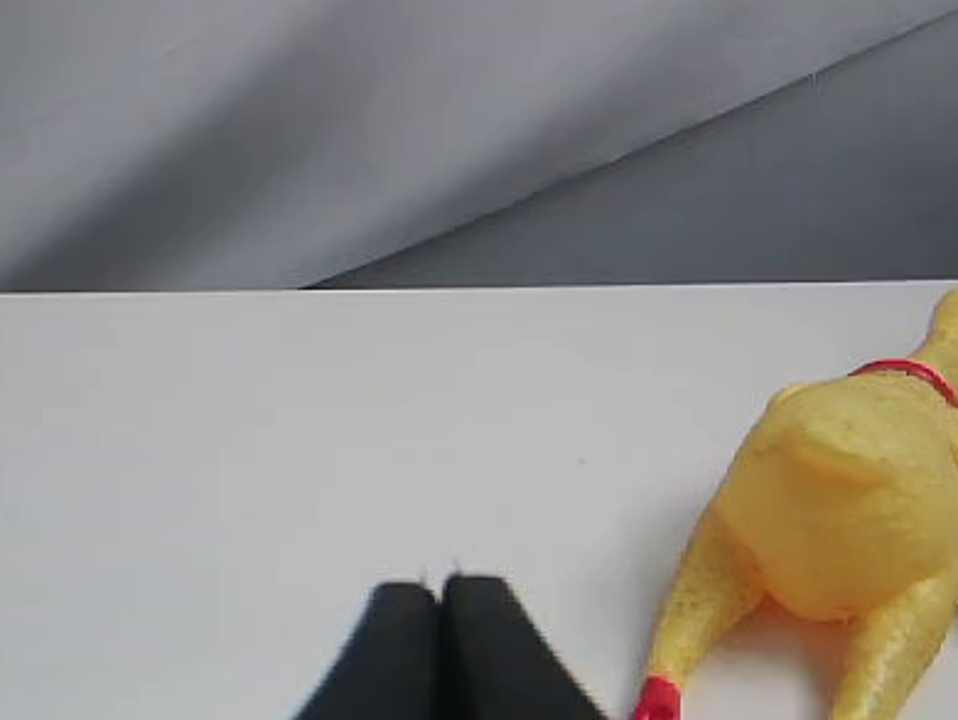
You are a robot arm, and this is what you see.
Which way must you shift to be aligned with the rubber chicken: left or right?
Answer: Right.
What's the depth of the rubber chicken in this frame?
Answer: 35.8 centimetres.
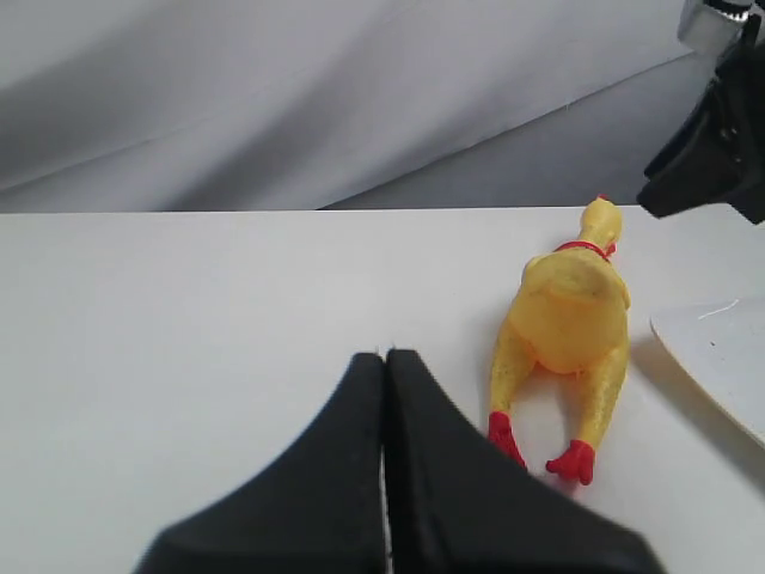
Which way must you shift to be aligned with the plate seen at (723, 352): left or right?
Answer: Right.
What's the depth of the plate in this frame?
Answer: 43.3 centimetres.
